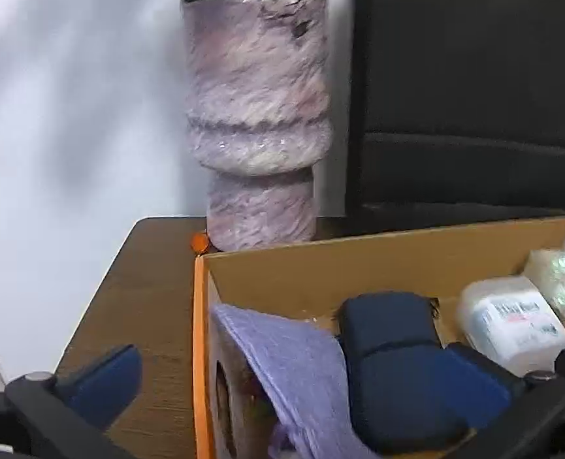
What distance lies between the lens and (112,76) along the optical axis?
1.574ft

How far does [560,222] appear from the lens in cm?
36.7

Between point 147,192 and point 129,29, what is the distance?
0.185 meters

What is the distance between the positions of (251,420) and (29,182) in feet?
1.403

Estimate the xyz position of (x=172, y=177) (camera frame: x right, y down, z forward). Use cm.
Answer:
(-12.3, -5.7, 53.2)

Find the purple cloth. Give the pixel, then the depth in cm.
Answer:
(300, 377), 24.7 cm

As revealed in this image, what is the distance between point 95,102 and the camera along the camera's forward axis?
0.493 meters

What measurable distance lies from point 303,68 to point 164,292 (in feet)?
0.718

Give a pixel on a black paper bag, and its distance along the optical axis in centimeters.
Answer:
(488,64), 35.7 centimeters

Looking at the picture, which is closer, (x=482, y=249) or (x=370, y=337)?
(x=370, y=337)

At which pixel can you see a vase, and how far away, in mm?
(257,123), 368 mm

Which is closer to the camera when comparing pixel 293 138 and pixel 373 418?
pixel 373 418

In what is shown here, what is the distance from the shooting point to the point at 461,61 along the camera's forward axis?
358 millimetres

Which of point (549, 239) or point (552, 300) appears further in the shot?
point (549, 239)

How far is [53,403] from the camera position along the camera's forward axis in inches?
3.22

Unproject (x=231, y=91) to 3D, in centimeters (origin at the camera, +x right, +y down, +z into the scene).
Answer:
(-3.9, -10.5, 36.0)

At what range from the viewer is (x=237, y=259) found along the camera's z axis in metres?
0.337

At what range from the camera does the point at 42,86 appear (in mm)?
486

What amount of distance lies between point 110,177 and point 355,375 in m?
0.377

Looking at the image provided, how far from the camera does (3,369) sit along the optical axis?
2.349 ft
